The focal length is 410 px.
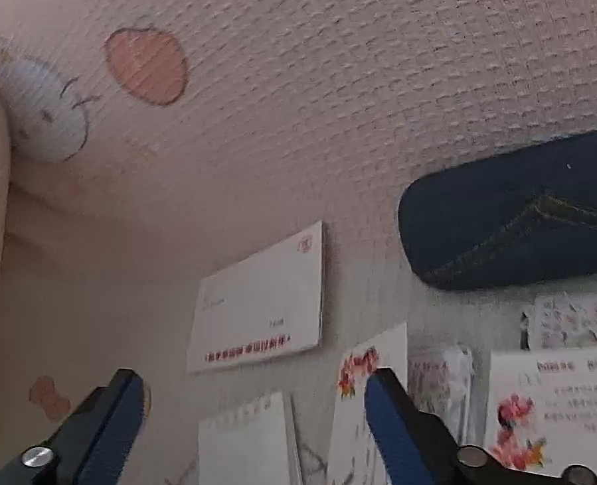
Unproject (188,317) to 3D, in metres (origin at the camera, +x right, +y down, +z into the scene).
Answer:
(-0.097, 0.067, 0.351)

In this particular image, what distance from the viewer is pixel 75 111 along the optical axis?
0.954 ft

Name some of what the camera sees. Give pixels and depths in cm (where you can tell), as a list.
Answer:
- pink cartoon-print bedspread (316, 18): 18.2 cm
- small packet (442, 383): 18.2 cm
- flowered card (359, 456): 18.5 cm
- dark denim glasses case (548, 207)
- white envelope (259, 306): 29.7 cm

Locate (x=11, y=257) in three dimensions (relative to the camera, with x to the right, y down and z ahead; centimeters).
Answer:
(-32.7, 1.3, 38.4)

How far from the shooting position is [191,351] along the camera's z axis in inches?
12.62

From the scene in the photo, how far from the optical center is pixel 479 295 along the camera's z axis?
0.19 m

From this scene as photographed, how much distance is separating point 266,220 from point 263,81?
10.5cm

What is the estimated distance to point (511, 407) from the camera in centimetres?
14.1

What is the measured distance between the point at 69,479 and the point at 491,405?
15.5cm

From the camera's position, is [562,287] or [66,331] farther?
[66,331]

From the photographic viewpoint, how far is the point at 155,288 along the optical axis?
1.342 ft

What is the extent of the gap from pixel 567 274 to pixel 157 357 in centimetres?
32.8

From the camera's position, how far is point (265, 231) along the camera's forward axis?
30.0 centimetres

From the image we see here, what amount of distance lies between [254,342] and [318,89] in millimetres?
174

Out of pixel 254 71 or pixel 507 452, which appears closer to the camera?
pixel 507 452

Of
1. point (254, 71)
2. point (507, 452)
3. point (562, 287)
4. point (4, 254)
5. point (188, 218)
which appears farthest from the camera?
point (4, 254)

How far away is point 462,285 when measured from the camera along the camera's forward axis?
0.19m

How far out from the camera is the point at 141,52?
0.23 metres
